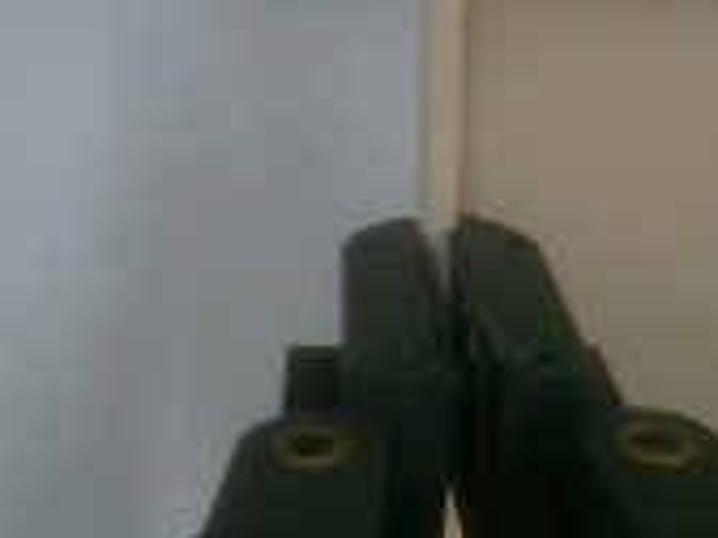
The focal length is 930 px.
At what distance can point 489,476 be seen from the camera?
8.0cm

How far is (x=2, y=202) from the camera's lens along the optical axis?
179 mm

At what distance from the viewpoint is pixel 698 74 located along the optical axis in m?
0.129

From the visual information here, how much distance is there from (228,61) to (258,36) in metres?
0.011

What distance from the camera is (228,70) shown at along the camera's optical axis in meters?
0.205

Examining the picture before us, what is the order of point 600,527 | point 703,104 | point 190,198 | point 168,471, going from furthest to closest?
point 190,198
point 168,471
point 703,104
point 600,527

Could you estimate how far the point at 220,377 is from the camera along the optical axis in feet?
0.583

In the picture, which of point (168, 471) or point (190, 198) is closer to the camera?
point (168, 471)

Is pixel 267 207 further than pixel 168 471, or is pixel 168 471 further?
pixel 267 207

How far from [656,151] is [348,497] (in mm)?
83

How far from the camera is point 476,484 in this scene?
8.3 centimetres

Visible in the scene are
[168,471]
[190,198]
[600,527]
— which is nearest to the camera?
[600,527]

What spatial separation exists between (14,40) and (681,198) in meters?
0.139

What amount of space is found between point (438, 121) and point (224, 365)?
0.074 meters

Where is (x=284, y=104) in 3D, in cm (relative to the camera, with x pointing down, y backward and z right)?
(-3.7, -20.6, -1.7)

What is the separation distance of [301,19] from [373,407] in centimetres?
15.4

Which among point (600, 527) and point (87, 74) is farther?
point (87, 74)

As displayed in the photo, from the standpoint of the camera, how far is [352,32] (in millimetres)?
219

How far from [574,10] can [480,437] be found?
2.97 inches

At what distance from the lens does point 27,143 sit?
0.608ft

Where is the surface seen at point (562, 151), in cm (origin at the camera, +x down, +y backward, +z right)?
(-1.7, -13.5, 2.9)

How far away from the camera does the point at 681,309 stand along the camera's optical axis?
0.430ft

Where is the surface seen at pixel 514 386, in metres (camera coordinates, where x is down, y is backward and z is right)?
(0.010, -0.078, 0.013)
